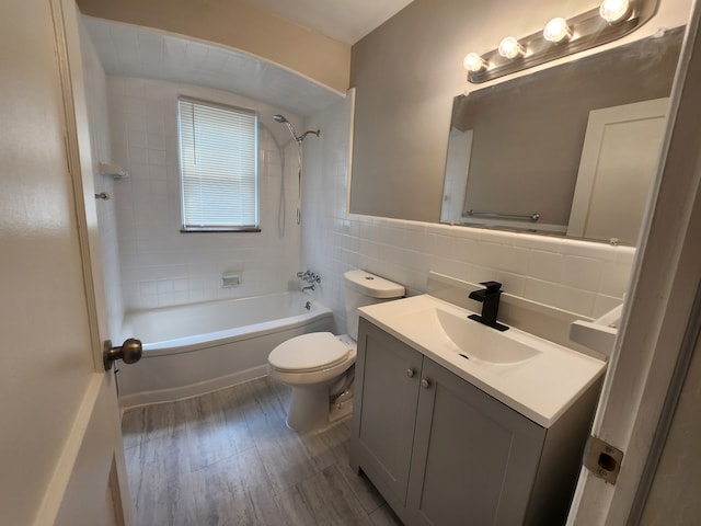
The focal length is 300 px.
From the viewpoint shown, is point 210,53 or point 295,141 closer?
point 210,53

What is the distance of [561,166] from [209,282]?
270cm

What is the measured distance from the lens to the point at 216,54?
71.0 inches

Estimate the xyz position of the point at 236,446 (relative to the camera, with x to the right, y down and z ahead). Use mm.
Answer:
(-629, 1008, 1621)

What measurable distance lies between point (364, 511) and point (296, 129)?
2.86 metres

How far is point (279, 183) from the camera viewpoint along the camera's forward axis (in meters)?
2.87

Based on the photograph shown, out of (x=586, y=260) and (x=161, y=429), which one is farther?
(x=161, y=429)

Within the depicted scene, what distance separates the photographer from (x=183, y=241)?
254 cm

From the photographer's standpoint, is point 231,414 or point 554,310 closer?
point 554,310

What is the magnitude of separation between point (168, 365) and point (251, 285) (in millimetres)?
1158

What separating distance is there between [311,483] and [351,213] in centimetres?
167

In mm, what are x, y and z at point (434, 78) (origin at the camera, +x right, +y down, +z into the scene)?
(440, -970, 1550)

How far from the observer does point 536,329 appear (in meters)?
1.18

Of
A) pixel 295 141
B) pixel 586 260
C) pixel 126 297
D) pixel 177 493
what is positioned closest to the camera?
pixel 586 260

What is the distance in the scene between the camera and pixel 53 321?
410 millimetres

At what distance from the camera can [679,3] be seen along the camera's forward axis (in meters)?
0.86

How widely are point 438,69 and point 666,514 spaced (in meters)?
1.75

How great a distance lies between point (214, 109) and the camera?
2461 millimetres

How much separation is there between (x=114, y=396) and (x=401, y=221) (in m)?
1.49

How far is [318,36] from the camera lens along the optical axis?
1.94 m

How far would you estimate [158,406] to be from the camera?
1880 millimetres

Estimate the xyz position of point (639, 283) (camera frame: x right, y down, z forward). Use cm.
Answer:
(35, 2, 36)

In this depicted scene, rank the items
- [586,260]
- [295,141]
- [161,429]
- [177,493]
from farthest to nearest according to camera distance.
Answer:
[295,141] > [161,429] > [177,493] > [586,260]
